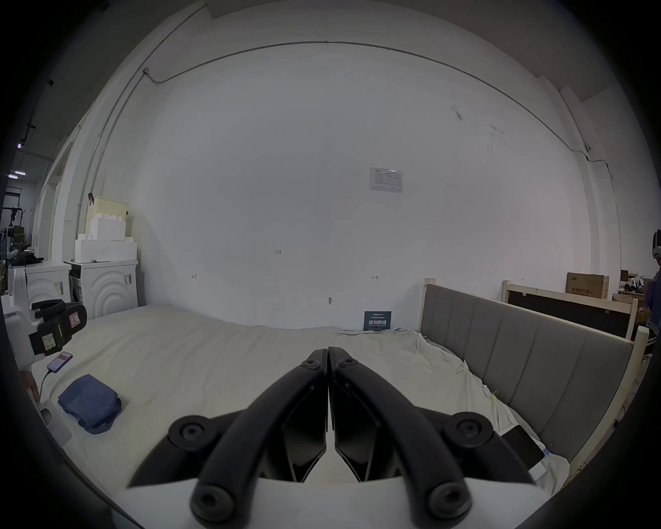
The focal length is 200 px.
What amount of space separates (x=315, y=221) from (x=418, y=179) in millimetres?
763

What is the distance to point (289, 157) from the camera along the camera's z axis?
3.820ft

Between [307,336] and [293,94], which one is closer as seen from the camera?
[307,336]

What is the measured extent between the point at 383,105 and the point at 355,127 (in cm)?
34.4

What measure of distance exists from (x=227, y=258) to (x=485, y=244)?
74.14 inches

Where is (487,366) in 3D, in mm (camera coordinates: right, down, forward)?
(542, 351, 474)

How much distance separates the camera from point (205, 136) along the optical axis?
1141mm

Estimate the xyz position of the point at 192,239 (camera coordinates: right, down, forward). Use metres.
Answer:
(-0.993, -0.185, 1.179)

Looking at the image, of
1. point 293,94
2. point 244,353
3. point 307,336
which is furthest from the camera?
point 293,94

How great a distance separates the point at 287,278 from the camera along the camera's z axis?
3.915ft

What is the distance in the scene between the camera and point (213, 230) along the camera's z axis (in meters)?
1.179

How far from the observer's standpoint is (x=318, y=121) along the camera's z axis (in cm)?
115.1

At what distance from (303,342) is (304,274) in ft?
1.393

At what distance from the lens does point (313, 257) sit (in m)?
1.192

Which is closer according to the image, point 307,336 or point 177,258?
point 307,336

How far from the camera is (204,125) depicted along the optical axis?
1.134 m

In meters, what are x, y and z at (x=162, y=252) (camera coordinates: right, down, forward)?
(-1.341, -0.097, 1.179)

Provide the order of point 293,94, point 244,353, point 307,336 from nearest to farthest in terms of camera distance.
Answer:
point 244,353, point 307,336, point 293,94

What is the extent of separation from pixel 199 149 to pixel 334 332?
1.684m

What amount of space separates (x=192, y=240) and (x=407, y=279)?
1517mm

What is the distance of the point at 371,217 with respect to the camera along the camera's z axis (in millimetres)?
1188

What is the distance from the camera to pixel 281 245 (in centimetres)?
118.8
